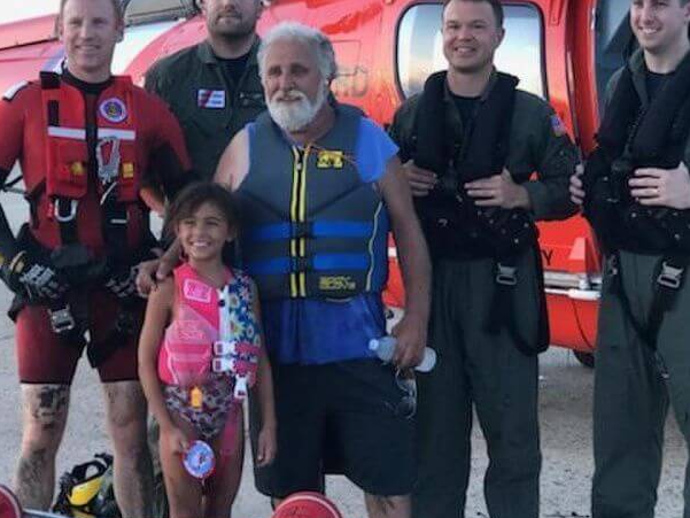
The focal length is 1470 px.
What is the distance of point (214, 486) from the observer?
4.13m

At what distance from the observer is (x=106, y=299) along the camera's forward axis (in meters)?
4.43

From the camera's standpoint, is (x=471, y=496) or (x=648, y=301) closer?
(x=648, y=301)

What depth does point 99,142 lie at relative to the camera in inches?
172

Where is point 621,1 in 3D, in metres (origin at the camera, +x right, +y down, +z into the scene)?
(1.11, -1.04, 5.86)

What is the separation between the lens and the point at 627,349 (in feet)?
14.1

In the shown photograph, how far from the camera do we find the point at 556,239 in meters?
5.96

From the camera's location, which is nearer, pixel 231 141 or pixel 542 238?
pixel 231 141

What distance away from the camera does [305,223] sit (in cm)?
399

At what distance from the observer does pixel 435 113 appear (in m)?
4.45

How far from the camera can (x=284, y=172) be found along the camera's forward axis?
4.01 meters

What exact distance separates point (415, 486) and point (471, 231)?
0.79 m

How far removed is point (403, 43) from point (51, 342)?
259 centimetres

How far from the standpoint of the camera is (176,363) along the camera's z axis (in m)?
3.96

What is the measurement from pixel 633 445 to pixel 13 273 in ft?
6.23

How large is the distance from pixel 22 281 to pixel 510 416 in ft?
4.92

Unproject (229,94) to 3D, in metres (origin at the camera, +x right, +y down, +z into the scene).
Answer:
(-0.37, -0.53, 4.73)

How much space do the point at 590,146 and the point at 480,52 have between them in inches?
67.6

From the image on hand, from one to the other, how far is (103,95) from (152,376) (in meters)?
0.92

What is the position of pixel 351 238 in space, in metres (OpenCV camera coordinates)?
(0.02, -0.06, 4.00)
